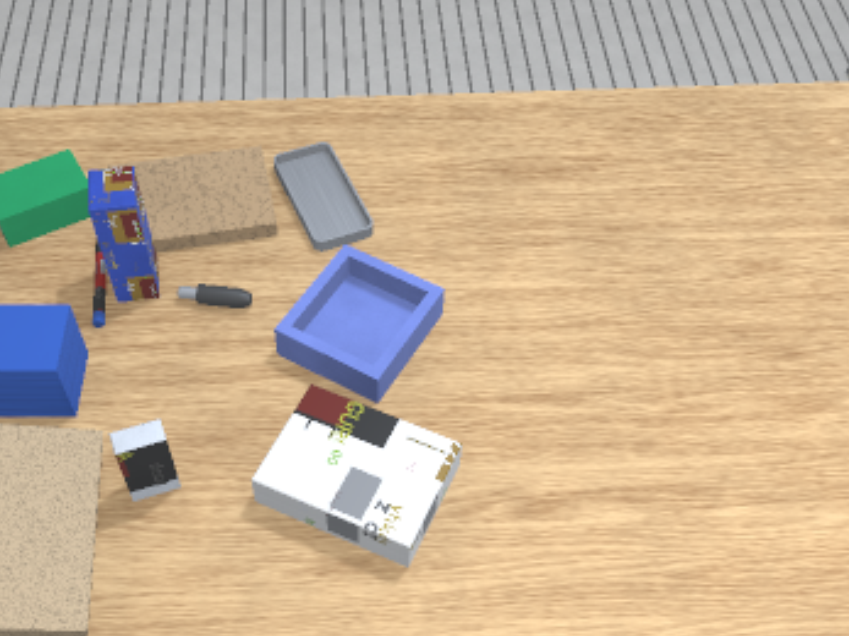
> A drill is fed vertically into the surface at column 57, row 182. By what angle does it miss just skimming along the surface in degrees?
about 89 deg
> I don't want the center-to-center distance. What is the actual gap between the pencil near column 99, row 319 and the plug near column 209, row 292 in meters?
about 0.05 m
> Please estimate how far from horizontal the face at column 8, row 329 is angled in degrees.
about 0 deg
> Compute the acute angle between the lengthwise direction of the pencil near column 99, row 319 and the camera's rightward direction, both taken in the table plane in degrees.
about 82 deg
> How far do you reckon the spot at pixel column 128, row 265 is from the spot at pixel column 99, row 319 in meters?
about 0.04 m
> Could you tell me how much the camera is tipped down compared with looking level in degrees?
about 51 deg
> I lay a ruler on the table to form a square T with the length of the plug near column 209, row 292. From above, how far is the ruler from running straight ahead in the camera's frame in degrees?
about 6 deg
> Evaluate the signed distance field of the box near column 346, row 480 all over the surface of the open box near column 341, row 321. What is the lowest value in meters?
about 0.02 m
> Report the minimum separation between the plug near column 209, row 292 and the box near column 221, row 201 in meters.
about 0.04 m
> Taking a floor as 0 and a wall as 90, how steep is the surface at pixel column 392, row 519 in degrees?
about 0 deg
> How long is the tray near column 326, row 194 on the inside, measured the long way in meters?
about 0.09 m
